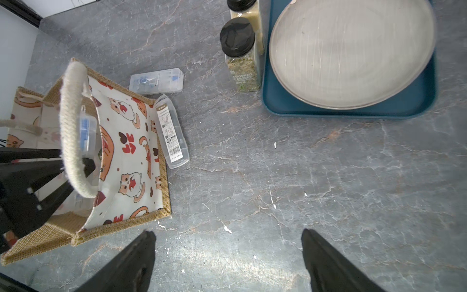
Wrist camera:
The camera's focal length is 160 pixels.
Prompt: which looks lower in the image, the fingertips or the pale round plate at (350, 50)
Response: the fingertips

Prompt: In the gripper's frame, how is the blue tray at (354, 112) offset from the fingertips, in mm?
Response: right 182 mm; up 21 mm; forward 173 mm

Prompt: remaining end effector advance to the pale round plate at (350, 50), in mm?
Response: 217 mm

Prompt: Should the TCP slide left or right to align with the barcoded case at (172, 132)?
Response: left

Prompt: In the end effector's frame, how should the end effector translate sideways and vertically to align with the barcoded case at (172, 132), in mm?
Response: left 111 mm; down 29 mm

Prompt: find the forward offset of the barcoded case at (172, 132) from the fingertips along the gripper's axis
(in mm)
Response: 225 mm

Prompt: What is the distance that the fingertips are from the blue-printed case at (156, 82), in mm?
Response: 332 mm

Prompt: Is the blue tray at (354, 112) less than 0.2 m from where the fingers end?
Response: no

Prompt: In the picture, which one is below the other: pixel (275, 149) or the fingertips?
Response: the fingertips

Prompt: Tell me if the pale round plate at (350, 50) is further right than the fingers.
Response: yes

